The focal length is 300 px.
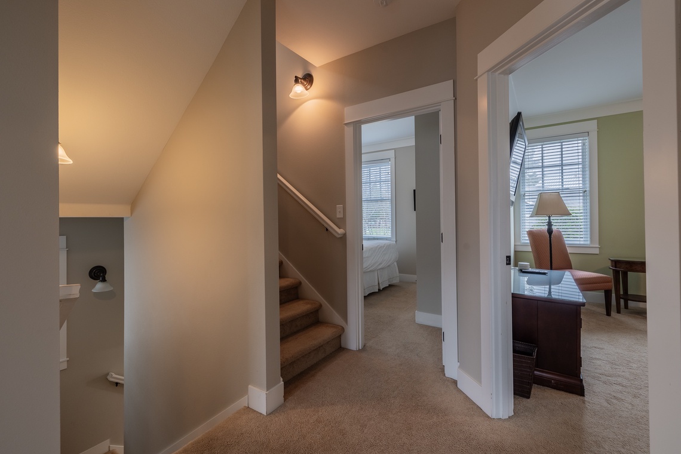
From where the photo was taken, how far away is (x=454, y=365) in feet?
7.09

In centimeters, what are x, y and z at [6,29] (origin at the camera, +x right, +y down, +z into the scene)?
(-89, -53, 82)

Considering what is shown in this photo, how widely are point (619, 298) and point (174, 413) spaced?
190 inches

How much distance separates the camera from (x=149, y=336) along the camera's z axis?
8.25 ft

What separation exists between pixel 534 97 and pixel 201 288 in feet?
13.9

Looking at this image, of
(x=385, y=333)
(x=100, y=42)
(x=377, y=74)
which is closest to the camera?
(x=100, y=42)

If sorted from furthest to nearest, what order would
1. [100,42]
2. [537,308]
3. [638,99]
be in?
[638,99]
[537,308]
[100,42]

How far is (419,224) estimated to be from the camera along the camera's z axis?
335 centimetres

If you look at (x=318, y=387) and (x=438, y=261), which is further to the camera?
(x=438, y=261)

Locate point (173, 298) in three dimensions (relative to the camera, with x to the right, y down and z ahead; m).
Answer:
(-1.25, 0.54, 2.30)

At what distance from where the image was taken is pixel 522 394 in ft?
6.35

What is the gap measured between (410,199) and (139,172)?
4475 millimetres

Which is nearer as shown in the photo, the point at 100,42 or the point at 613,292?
the point at 100,42

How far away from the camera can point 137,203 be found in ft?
8.53

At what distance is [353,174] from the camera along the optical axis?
2583 millimetres

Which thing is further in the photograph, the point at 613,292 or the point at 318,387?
the point at 613,292

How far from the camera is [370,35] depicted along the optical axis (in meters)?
2.39

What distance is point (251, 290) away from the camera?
1843 millimetres

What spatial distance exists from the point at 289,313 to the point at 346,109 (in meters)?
1.80

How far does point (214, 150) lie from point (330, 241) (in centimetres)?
122

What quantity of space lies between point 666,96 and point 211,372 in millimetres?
2597

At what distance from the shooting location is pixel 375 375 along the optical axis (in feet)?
7.30

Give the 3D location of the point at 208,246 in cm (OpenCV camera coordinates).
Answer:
(-89, 13, 206)
